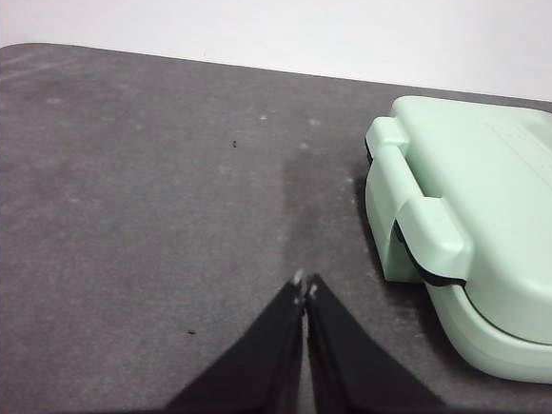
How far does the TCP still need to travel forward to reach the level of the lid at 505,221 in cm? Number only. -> 11.0
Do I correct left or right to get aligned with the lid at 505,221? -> right
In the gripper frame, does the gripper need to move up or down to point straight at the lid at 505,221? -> down
